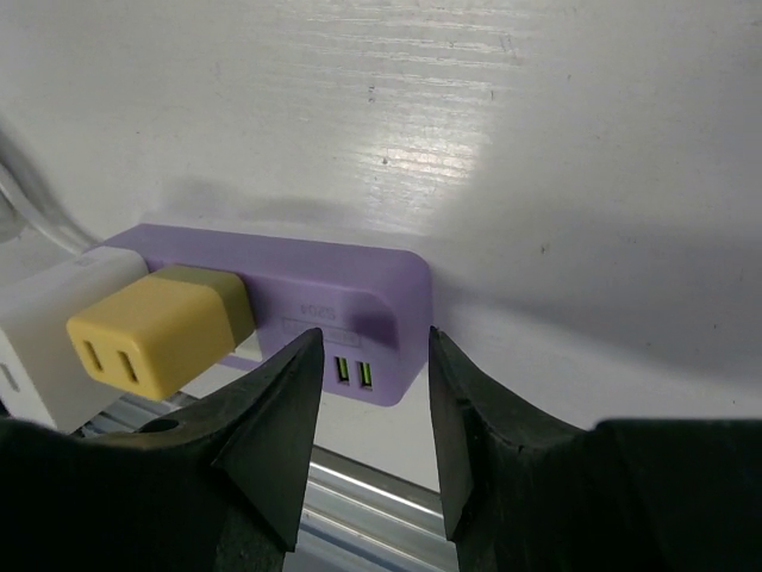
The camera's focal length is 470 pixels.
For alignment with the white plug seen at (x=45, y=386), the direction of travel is left.
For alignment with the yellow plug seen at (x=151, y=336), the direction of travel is left.
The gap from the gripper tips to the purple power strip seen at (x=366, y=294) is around 1.5 cm.
